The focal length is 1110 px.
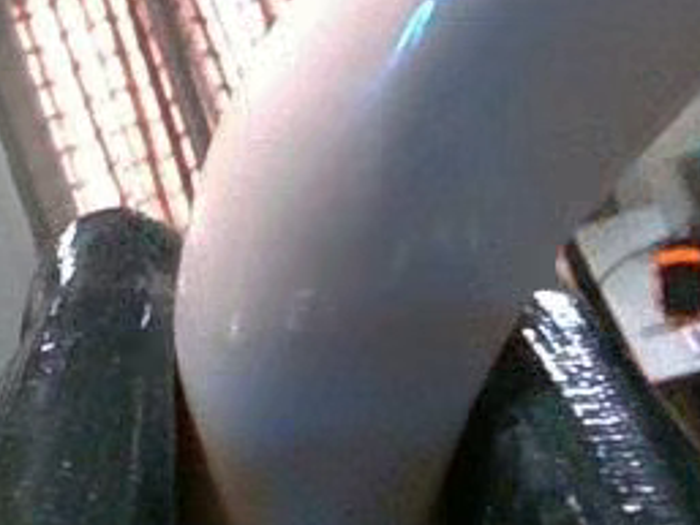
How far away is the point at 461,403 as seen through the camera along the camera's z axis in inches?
2.66

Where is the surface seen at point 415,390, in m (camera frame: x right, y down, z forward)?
(0.004, 0.007, 0.066)

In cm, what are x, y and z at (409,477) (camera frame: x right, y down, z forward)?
(0.3, 1.3, 6.9)

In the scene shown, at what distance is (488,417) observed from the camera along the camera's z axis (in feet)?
0.223

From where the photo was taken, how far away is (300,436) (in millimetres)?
67

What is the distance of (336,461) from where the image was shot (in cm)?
6.7

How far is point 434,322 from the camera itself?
0.211ft

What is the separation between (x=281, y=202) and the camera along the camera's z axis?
0.211 ft

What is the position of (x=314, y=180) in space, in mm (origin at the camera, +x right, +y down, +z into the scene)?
(-2, -5, 63)

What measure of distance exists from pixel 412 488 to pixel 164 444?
15mm

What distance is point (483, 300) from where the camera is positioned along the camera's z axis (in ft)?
0.212

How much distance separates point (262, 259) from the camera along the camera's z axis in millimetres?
65

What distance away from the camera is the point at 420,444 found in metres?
0.068
